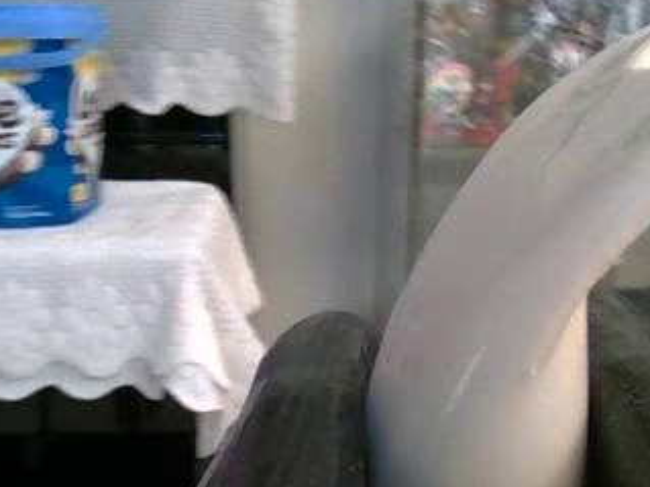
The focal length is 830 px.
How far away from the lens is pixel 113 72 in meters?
0.768

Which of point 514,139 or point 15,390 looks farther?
point 15,390

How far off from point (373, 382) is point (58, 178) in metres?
0.591

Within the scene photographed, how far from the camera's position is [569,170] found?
0.061 m

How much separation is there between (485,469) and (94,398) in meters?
0.545

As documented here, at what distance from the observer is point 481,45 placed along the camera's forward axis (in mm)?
927

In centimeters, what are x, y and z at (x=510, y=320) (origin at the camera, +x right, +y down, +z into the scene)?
(1.3, 0.6, 6.0)

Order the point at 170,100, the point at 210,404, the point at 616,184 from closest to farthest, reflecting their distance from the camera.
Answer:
the point at 616,184 < the point at 210,404 < the point at 170,100

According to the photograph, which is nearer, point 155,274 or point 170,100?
point 155,274

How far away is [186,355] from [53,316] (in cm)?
9.5

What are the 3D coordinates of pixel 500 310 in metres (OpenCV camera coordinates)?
(0.013, 0.005, 0.060)

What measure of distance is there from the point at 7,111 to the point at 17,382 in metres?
0.194

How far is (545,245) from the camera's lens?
0.059 metres

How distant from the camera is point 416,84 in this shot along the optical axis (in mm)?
909

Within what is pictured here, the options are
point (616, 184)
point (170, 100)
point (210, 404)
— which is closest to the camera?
point (616, 184)

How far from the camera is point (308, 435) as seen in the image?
64mm

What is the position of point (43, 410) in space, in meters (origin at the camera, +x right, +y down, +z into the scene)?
(-0.199, 0.118, 0.576)

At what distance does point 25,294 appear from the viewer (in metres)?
0.555

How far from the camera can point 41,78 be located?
1.965 ft

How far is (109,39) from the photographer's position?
763 millimetres

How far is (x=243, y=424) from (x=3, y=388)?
53.8 cm

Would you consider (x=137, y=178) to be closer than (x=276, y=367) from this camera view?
No
